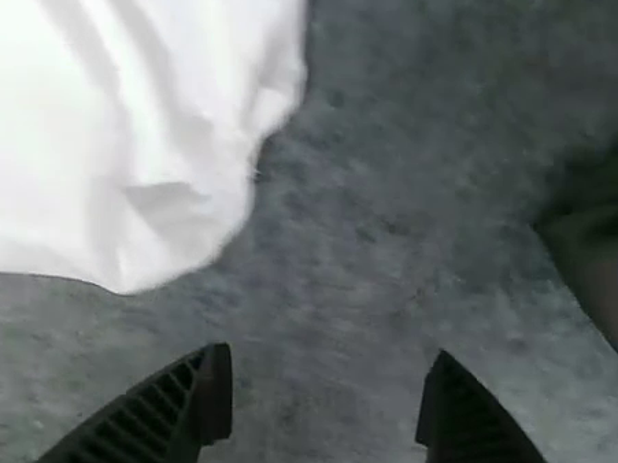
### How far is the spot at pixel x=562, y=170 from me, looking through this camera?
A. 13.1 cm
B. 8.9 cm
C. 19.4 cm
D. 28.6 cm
C

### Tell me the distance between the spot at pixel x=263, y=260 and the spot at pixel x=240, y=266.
0.8 cm

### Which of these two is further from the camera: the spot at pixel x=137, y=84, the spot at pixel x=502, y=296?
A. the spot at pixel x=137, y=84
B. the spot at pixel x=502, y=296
B

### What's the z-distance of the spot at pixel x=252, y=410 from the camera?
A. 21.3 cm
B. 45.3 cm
A

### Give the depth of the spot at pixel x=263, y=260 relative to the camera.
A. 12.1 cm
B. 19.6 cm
B

